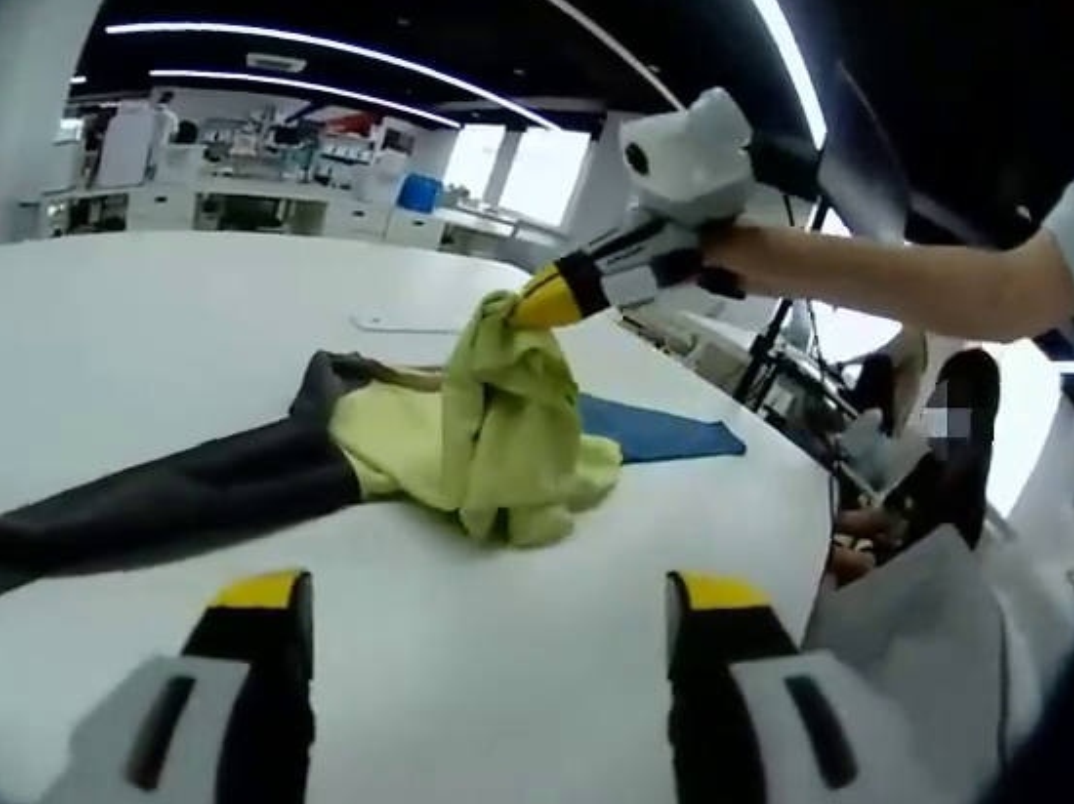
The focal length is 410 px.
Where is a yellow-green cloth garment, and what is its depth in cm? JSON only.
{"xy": [487, 447], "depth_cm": 26.1}
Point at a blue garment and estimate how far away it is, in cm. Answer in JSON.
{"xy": [651, 434], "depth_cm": 49.3}
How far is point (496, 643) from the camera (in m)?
0.199
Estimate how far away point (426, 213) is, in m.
2.510
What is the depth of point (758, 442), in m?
0.631
